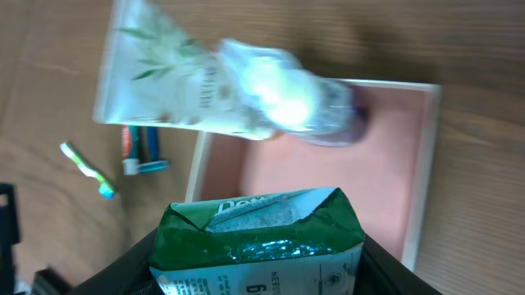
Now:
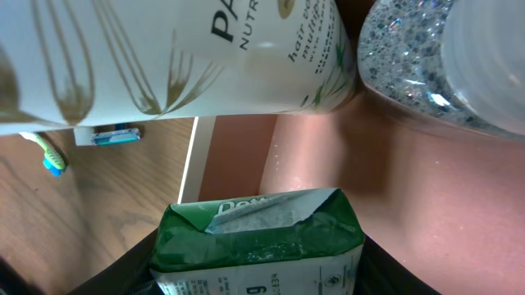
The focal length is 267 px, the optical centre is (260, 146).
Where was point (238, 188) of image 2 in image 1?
[225, 182]
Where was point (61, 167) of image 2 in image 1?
[112, 191]
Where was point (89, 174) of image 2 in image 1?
[131, 196]
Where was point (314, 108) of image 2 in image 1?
[255, 133]
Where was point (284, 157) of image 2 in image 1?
[253, 168]
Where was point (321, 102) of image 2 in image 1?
[257, 130]
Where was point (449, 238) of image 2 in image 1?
hidden
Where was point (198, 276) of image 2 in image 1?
moved
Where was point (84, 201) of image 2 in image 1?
[127, 215]
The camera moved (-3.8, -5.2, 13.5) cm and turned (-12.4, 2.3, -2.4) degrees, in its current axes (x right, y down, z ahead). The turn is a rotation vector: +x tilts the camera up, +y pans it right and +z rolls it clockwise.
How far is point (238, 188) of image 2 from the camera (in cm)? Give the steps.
Match in image 1: (225, 182)
Lens distortion: small
With the camera's turn undone = (225, 182) rotated by (12.4, -2.3, 2.4) degrees = (214, 122)
Disparity in y = 122 - 188 = -66 px
Pixels from centre = 122 - 146 = -24 px
Depth = (focal length · move down - pixels from centre · move ahead) / disparity = (267 · (-5.2) - (-24) · 13.5) / (-66) = (-1388.4 - (-324)) / (-66) = -1064.4 / (-66) = 16.1 cm
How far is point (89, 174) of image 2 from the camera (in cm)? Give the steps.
Match in image 1: (131, 196)
Lens distortion: small
With the camera's turn undone = (131, 196) rotated by (12.4, -2.3, 2.4) degrees = (119, 132)
Disparity in y = 132 - 174 = -42 px
Pixels from centre = 132 - 146 = -14 px
Depth = (focal length · move down - pixels from centre · move ahead) / disparity = (267 · (-5.2) - (-14) · 13.5) / (-42) = (-1388.4 - (-189)) / (-42) = -1199.4 / (-42) = 28.6 cm
